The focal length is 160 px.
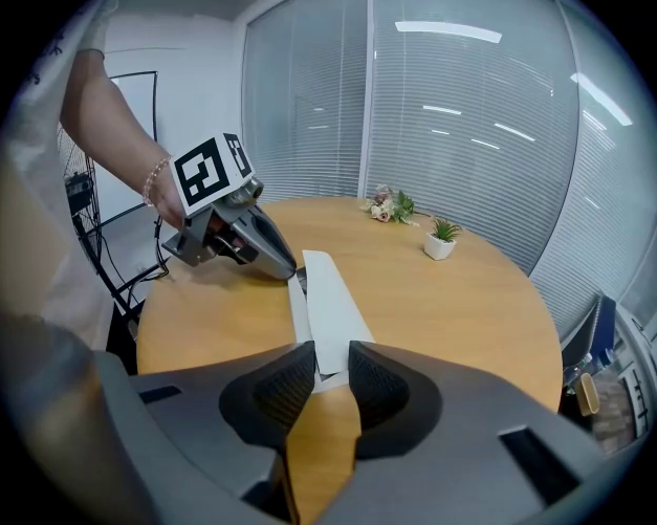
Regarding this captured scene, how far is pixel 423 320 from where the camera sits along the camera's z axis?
19.0cm

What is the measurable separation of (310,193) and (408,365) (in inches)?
44.70

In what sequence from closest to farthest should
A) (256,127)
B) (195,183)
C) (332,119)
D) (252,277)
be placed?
(195,183) < (252,277) < (332,119) < (256,127)

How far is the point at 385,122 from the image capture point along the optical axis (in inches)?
24.29

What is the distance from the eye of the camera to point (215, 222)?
15.3 cm

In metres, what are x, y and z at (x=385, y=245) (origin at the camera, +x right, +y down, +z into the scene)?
(0.135, -0.040, 0.362)

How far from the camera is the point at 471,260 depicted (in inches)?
12.86

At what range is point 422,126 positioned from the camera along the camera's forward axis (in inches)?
21.22

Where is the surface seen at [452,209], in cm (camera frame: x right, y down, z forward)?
(61.4, -26.5, 64.2)

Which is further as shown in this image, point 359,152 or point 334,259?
point 359,152

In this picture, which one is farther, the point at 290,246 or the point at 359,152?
the point at 359,152

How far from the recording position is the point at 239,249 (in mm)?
174

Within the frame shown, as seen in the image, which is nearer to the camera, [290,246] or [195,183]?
[195,183]

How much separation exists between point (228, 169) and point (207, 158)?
0.087ft

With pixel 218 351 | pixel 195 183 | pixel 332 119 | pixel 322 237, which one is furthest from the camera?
pixel 332 119

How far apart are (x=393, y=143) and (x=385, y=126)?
0.101 metres

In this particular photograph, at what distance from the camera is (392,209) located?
49.4 centimetres

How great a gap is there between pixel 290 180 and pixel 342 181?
43.0 centimetres

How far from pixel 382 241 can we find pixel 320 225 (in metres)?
0.185

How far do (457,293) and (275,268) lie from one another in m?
0.303

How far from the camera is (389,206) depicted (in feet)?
1.626

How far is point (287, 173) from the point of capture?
3.522 feet

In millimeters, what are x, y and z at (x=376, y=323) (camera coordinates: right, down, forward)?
(61, 77, 188)
